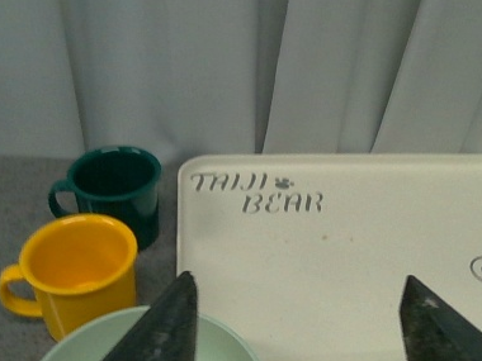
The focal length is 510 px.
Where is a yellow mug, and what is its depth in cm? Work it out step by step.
Pixel: (78, 267)
Edge pixels: (3, 304), (136, 244)
Apparent size = √((136 − 3)² + (304 − 244)²) = 146 px
Actual size ≈ 10.2 cm
Depth = focal length × actual size / apparent size = 510 × 10.2 / 146 = 35.6 cm
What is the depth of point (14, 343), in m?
0.36
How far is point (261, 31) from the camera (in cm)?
47.7
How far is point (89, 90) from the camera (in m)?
0.52
